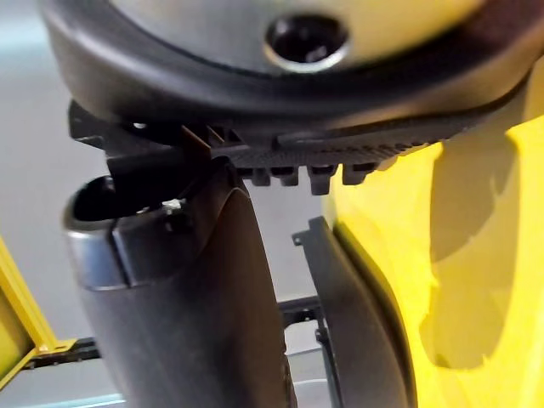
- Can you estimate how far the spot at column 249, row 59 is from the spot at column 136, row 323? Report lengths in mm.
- Approximately 56 mm.
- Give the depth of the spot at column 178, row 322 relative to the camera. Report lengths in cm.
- Approximately 5.3 cm.
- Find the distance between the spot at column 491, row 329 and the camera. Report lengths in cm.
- Approximately 8.6 cm.
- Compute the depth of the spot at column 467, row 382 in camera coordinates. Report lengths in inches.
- Approximately 3.9 in.
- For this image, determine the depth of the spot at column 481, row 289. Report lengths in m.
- Approximately 0.090 m.
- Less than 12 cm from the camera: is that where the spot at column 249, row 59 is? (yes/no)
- Yes.
